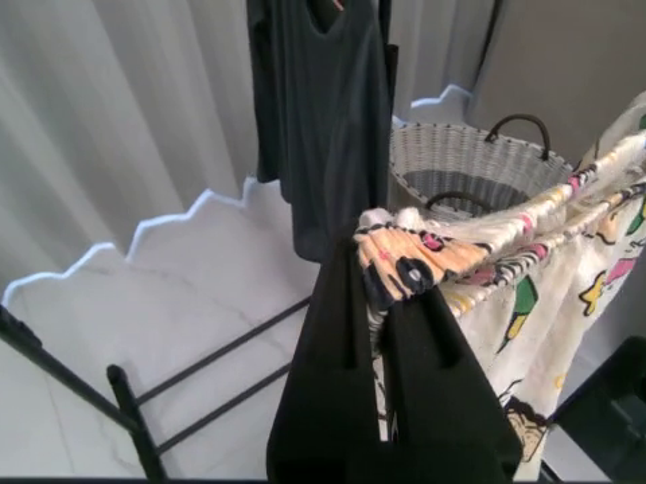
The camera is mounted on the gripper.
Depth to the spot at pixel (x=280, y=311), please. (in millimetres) 1279 mm.
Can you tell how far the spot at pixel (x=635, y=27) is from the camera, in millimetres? 1262 mm.
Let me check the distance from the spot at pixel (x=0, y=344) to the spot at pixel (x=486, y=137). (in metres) 1.426 m.
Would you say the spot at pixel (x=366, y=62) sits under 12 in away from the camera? No.
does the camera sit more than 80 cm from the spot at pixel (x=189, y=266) Yes.
